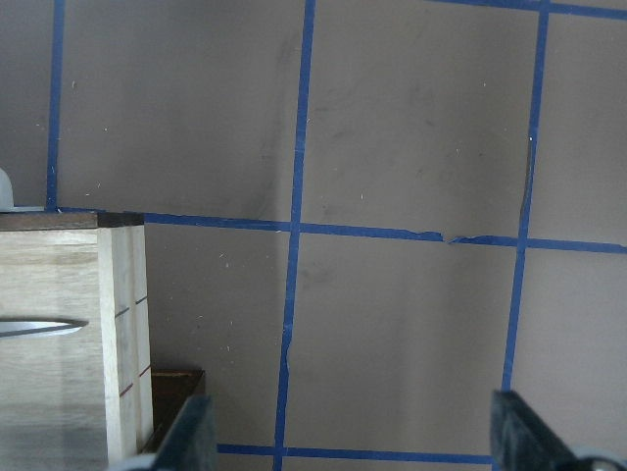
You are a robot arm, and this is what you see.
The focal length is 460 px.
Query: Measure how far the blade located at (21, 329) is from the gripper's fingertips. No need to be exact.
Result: 299 mm
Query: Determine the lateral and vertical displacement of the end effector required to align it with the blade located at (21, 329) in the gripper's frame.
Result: left: 237 mm; down: 31 mm
